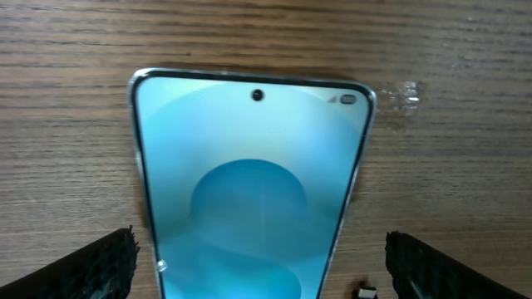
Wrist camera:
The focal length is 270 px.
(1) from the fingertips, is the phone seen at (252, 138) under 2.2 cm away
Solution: No.
